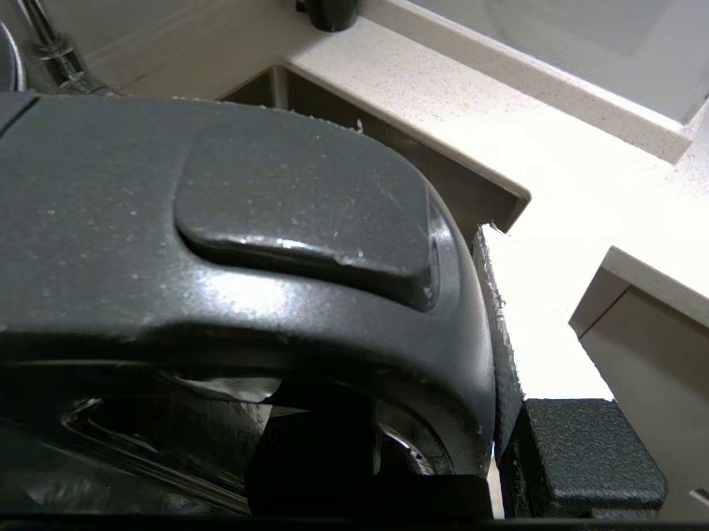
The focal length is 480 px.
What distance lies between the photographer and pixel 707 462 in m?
0.67

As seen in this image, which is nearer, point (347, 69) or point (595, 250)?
point (595, 250)

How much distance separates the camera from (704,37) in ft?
1.60

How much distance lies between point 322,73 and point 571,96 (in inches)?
13.17

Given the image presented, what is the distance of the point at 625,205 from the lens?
548 millimetres

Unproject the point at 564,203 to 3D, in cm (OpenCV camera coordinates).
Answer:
(24.6, -7.3, 54.7)

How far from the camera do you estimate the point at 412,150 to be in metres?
0.62

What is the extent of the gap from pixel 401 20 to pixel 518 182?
312 mm

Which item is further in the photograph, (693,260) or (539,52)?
(539,52)

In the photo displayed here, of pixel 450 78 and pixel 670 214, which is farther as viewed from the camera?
pixel 450 78

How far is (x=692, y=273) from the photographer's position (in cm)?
49.5

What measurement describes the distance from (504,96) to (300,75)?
11.08 inches

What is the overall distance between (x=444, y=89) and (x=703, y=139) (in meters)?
0.36

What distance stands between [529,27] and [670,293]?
369 mm

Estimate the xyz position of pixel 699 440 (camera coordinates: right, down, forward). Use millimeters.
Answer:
(493, 251, 649)

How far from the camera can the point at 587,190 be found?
0.56 meters

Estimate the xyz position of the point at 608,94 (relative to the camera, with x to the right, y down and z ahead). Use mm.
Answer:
(323, -217, 591)

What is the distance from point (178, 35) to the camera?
2.036 ft

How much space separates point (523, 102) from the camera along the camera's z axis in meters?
0.65

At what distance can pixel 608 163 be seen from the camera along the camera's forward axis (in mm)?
588

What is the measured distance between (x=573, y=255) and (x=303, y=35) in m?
0.48
